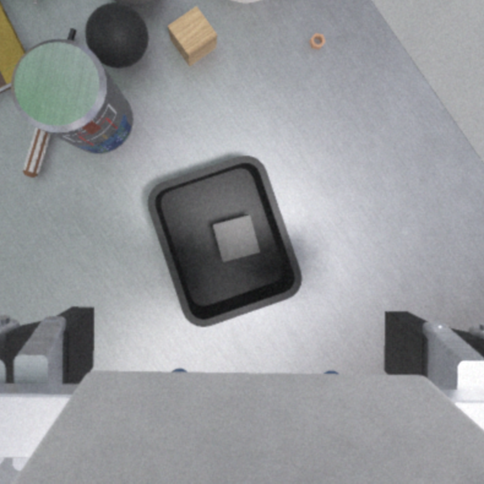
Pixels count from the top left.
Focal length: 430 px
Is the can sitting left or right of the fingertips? Left
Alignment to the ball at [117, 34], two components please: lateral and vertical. Left 3.6 inches; up 7.2 inches
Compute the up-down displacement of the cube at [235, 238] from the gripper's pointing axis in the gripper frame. Up 0.3 inches
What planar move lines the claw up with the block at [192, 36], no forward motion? Left 1.1 inches; up 7.5 inches
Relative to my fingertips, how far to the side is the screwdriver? Left 6.7 inches
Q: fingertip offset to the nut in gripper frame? Right 3.6 inches; up 7.9 inches; forward 10.6 inches
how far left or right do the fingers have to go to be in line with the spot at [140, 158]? Left 3.2 inches
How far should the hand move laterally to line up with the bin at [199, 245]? Left 0.9 inches
